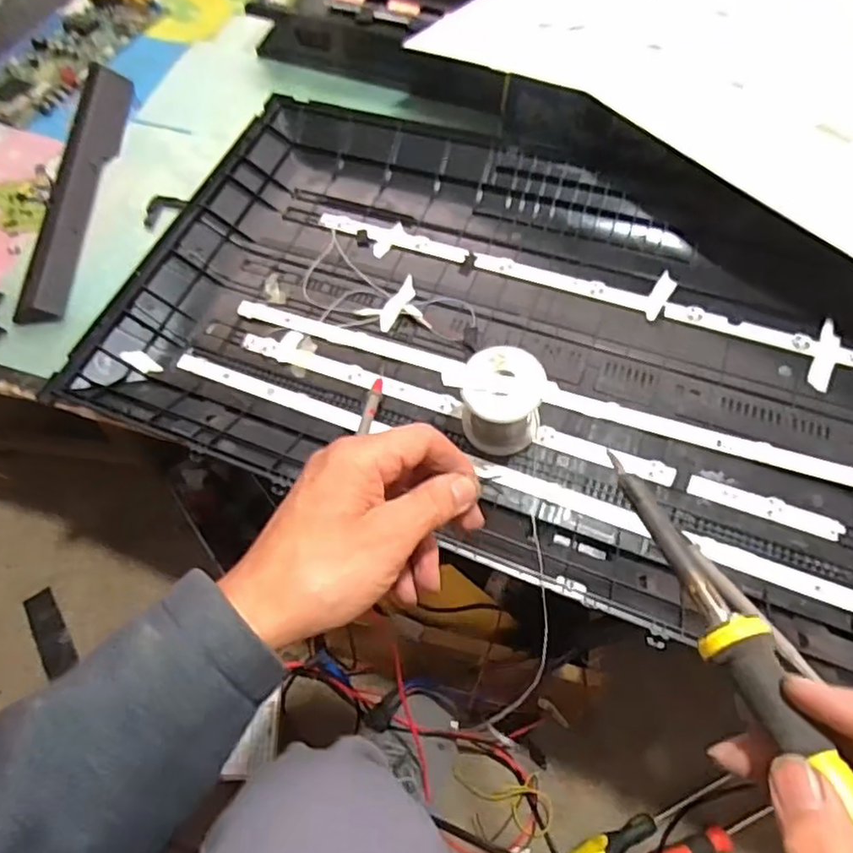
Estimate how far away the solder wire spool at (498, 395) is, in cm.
49.0
